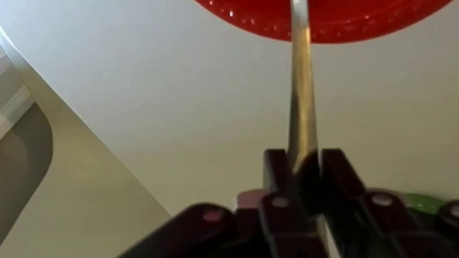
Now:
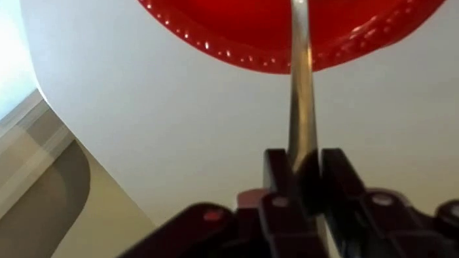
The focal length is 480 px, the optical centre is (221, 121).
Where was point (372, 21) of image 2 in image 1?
moved
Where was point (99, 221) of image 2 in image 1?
[64, 184]
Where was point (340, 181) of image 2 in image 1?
on the gripper
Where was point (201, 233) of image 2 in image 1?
on the gripper
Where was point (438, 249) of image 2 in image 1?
on the gripper
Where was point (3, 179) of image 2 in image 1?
out of view
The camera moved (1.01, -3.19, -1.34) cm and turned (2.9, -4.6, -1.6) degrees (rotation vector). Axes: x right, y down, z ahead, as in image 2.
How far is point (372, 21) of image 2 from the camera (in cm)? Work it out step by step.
Match in image 1: it moved, so can't triangulate
Estimated depth: about 18.0 cm
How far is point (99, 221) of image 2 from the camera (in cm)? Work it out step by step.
Match in image 1: (64, 184)
Lens distortion: small
Corrected for the turn = (64, 184) rotated by (-2.9, 4.6, 1.6) degrees = (103, 203)
Shift in y = 203 - 221 = -18 px
Pixels from centre = 203 - 121 = 82 px
Depth = (focal length * move down - pixels from centre * move ahead) / shift = (480 * (-3.19) - 82 * (-1.34)) / (-18) = (-1531.2 - (-109.88)) / (-18) = -1421.32 / (-18) = 79.0 cm
